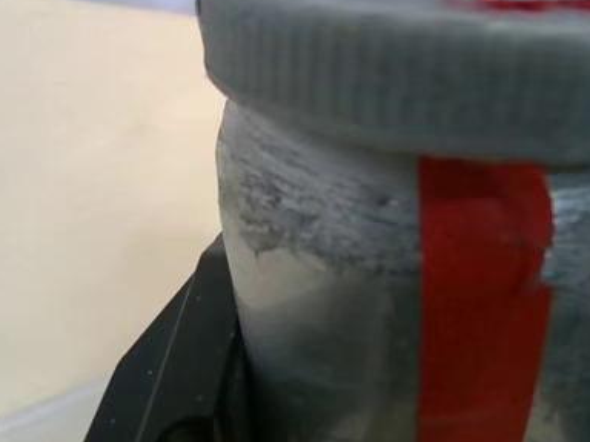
Looking through the camera, the surface at (228, 184) is about 0.062 metres away.
Looking through the camera, the surface at (212, 370) is about 0.063 metres away.
Looking through the camera, the surface at (203, 286) is about 0.073 metres away.
Looking through the camera, the surface at (191, 309) is about 0.070 metres away.
Looking through the camera, the surface at (414, 264) is about 0.053 metres away.
Looking through the camera, the surface at (157, 344) is about 0.067 metres away.
The distance from the camera to the surface at (374, 188) is 0.053 metres.
From the surface at (374, 188) to the surface at (414, 264) it is 0.008 metres.
